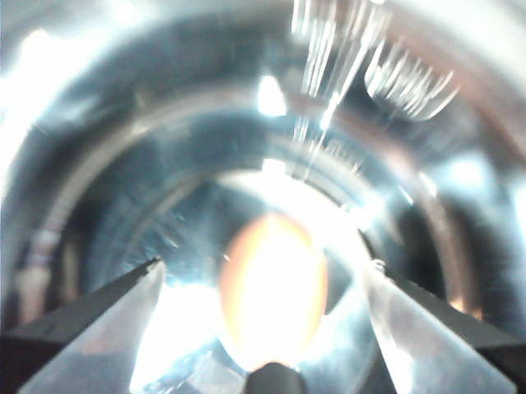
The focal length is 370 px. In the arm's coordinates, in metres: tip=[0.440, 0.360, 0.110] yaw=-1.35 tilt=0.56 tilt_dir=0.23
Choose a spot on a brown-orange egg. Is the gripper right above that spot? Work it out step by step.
Brown-orange egg: at (273, 287)
Where the gripper would land: (269, 267)
Error right in the image ≈ 0.002 m
Error up in the image ≈ -0.010 m
Image right, in the arm's axes = (cos(yaw), sin(yaw)) = (cos(-1.35), sin(-1.35)) = (0.219, -0.976)
Image up, in the arm's axes = (-sin(yaw), cos(yaw)) = (0.976, 0.219)
Move = error right · image right + error up · image up = 0.002 · (0.219, -0.976) + (-0.010) · (0.976, 0.219) = (-0.009, -0.004) m
New position = tip + move = (0.440, 0.360) + (-0.009, -0.004) = (0.431, 0.356) m
Length of the move = √((-0.009)² + (-0.004)²) = 0.010 m
Lined up (within 0.02 m)? 0.010 < 0.02, so yes
